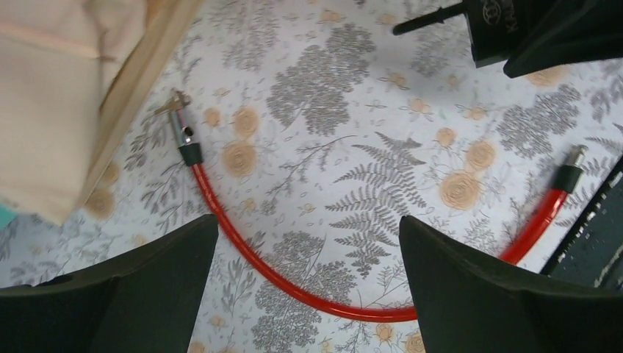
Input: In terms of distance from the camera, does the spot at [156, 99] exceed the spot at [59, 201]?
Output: Yes.
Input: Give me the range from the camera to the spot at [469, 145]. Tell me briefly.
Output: Close to 32.2 cm.
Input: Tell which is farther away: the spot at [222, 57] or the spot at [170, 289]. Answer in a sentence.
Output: That's the spot at [222, 57].
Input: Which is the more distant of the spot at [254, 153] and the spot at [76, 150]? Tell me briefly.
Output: Farther: the spot at [254, 153]
